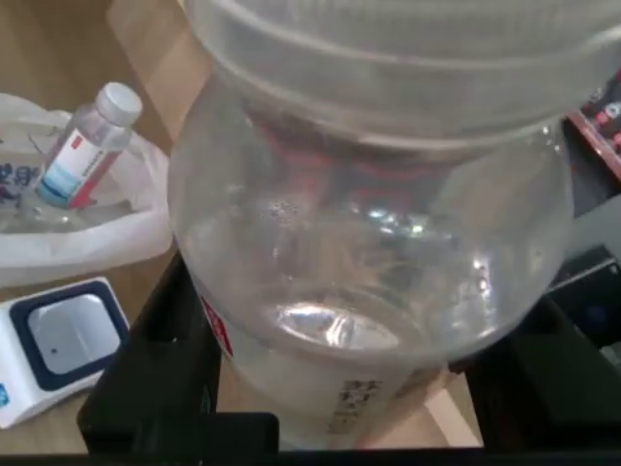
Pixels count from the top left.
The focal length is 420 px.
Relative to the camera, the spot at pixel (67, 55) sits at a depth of 24.7 in.
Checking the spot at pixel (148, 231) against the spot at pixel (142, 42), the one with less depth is the spot at pixel (148, 231).
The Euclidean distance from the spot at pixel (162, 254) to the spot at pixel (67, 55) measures 13.9 in.
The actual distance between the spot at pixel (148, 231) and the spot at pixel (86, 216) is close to 3.2 in.
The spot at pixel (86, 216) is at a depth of 19.6 in.
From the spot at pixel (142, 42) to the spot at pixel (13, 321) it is 18.3 in.
